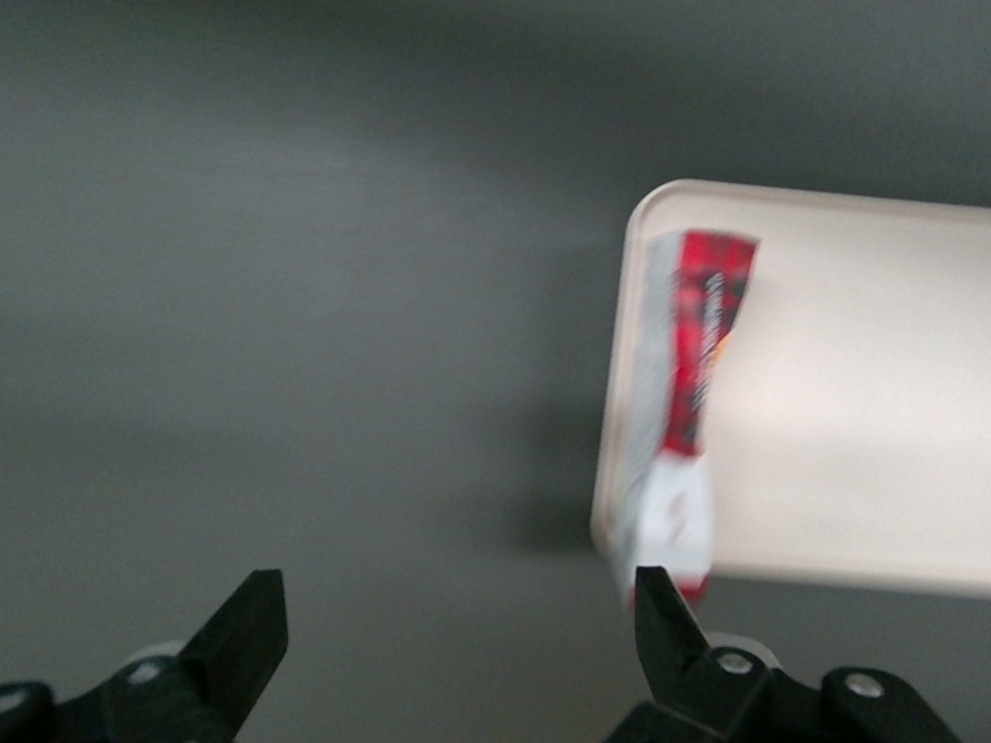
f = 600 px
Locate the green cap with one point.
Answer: Not found
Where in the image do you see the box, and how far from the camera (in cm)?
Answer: <697, 420>, 33 cm
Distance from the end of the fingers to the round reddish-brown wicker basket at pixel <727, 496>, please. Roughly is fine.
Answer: No round reddish-brown wicker basket in view
